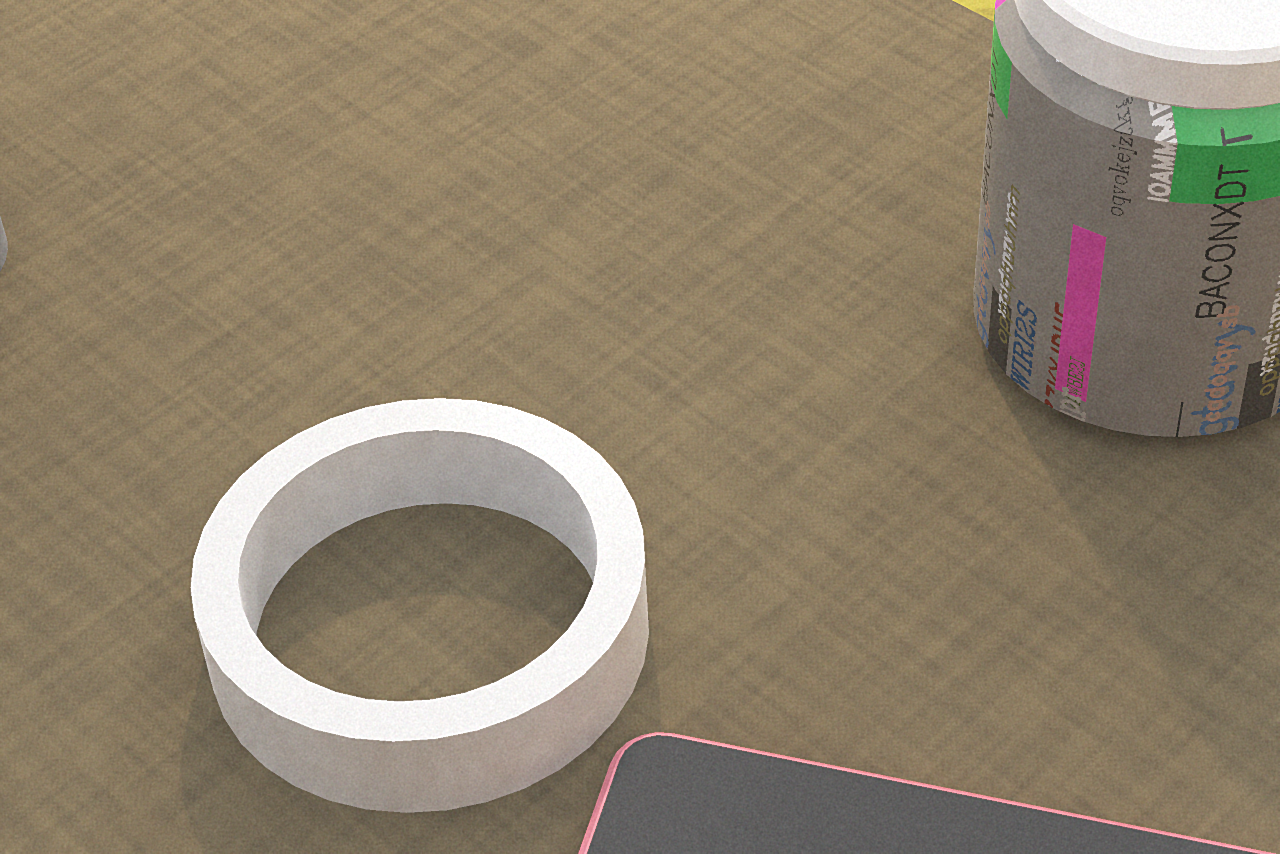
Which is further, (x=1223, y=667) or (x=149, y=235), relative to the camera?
(x=149, y=235)

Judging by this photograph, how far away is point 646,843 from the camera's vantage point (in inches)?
19.60

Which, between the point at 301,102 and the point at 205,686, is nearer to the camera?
the point at 205,686

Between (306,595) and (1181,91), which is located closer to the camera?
(1181,91)

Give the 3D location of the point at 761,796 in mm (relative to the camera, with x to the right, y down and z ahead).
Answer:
(24, 74, 505)

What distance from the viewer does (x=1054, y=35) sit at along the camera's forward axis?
1.704 feet

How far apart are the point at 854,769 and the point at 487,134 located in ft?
0.744

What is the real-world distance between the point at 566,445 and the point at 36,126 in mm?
210

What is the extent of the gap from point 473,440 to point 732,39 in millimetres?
184

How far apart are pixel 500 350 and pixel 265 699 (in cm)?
13.3

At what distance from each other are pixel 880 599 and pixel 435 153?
0.190 metres

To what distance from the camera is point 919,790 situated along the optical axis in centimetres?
50.4

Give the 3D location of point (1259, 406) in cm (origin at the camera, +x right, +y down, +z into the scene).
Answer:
(14.0, -0.5, 57.1)

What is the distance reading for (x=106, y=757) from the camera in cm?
52.8

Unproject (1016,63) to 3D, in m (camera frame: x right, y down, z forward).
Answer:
(0.080, -0.077, 0.532)

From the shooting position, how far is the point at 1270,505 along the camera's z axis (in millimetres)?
565

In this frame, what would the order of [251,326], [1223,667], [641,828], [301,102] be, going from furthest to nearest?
1. [301,102]
2. [251,326]
3. [1223,667]
4. [641,828]

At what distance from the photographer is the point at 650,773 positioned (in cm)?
51.0

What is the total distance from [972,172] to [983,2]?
125.1cm

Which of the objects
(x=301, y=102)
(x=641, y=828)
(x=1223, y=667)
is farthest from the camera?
(x=301, y=102)

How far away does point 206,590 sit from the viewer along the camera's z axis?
1.731 ft

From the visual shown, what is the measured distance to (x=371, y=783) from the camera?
50.9cm

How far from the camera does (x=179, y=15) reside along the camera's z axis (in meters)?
0.710
